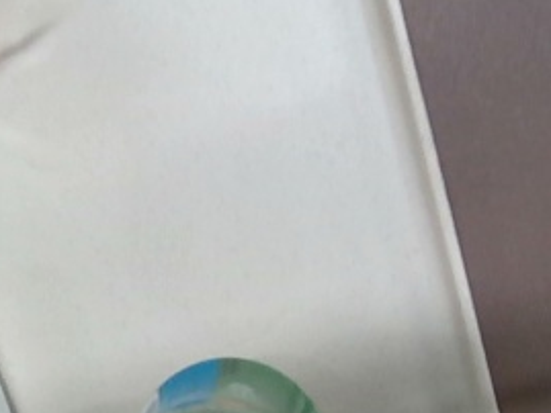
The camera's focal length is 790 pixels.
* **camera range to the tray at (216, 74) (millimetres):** 242
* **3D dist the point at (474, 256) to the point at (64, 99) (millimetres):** 135
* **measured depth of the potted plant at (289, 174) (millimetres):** not in the image
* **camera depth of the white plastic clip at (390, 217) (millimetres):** no white plastic clip in this image
